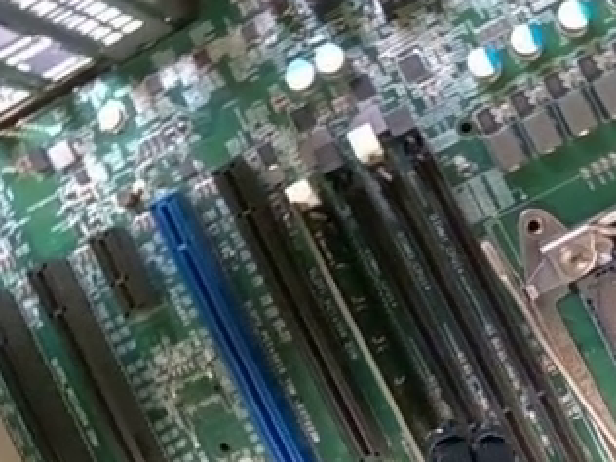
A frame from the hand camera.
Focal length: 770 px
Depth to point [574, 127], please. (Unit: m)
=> I'd estimate 0.193 meters.
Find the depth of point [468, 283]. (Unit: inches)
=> It's roughly 8.0 inches from the lens.
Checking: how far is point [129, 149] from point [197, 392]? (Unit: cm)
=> Around 7.3 centimeters.
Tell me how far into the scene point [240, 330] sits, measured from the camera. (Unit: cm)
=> 21.3 centimeters.
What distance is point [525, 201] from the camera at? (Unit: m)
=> About 0.203 meters.
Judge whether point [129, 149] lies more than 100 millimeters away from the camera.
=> yes
